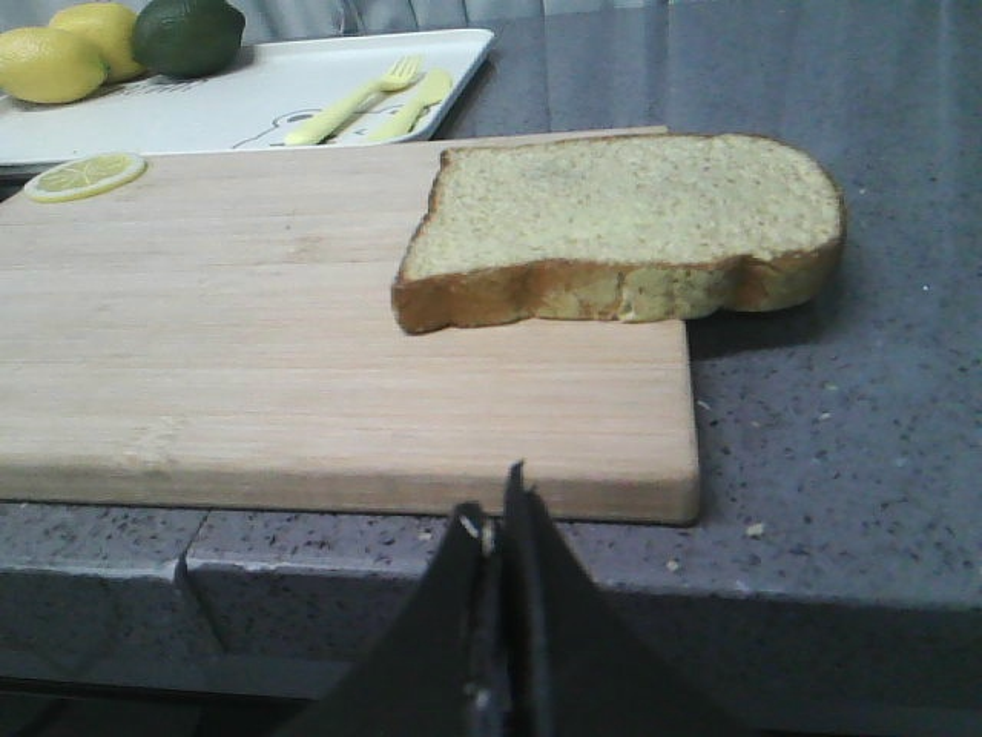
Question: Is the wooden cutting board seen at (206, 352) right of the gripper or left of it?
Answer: left

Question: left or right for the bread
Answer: right

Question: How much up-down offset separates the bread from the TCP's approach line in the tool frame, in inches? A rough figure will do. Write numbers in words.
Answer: up by one inch

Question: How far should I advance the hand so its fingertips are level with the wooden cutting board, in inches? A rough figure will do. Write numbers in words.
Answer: five inches

